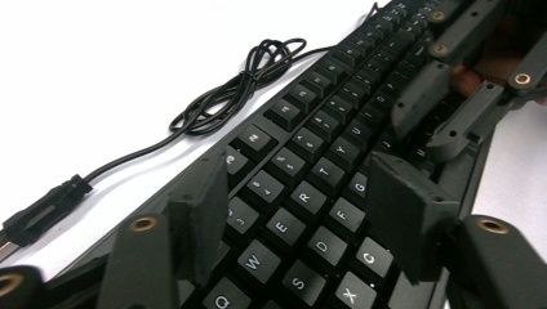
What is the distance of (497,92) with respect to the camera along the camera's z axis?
0.13 m

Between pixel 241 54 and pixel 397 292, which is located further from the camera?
pixel 241 54

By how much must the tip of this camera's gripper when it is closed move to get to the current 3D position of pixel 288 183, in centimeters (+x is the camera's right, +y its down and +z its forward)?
(-0.2, 0.7, 2.6)

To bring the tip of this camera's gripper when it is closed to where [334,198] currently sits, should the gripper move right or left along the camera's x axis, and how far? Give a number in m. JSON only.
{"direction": "right", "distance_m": 0.021}

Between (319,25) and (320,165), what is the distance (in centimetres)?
18.2

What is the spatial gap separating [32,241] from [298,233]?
0.384ft

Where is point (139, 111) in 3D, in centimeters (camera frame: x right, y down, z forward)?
(-8.5, -2.7, 17.6)

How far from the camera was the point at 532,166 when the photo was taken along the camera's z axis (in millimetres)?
197

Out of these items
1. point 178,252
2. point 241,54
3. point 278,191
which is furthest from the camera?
point 241,54

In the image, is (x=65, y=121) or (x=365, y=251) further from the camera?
(x=65, y=121)

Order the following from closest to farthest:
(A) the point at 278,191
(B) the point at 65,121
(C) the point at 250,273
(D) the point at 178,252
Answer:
1. (D) the point at 178,252
2. (C) the point at 250,273
3. (A) the point at 278,191
4. (B) the point at 65,121

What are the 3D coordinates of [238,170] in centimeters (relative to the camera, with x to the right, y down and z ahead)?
(-1.7, 0.8, 13.5)

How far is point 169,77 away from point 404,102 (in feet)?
0.51

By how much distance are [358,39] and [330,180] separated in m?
0.14

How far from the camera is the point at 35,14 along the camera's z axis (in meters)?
0.22

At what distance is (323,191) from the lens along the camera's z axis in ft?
0.46

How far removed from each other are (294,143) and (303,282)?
2.75 inches

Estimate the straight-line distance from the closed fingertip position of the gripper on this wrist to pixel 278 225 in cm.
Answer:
2.7

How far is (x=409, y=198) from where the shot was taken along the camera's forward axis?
0.07 meters

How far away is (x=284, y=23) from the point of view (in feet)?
0.86

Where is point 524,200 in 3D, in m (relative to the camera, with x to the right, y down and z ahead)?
(0.160, 0.029, 0.178)

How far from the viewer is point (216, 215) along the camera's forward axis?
81 millimetres

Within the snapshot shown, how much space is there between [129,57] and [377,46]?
0.19 meters

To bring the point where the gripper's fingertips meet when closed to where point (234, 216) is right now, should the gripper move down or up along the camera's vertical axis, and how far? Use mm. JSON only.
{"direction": "down", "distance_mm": 20}

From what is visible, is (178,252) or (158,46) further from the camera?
(158,46)

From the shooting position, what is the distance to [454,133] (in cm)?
13.2

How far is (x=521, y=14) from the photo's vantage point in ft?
0.50
